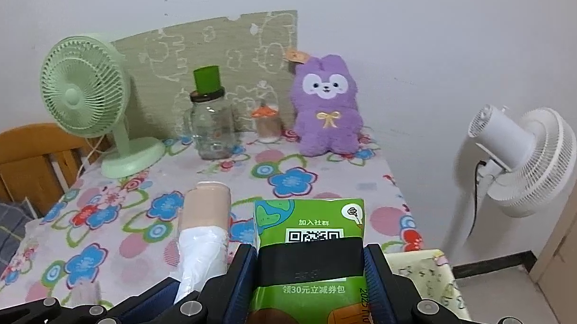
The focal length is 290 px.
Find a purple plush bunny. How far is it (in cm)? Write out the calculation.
Location: (323, 94)
Endpoints: (296, 109), (355, 102)
Apparent size = √((355 - 296)² + (109 - 102)²) = 59 px
Physical size ≈ 12.1 cm
Distance from the camera = focal length · physical size / apparent size = 290 · 12.1 / 59 = 59.5 cm
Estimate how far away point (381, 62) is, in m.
0.62
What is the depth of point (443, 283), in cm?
20.2
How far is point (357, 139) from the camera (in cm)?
57.3
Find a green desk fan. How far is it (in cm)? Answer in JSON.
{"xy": [83, 77], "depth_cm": 38.0}
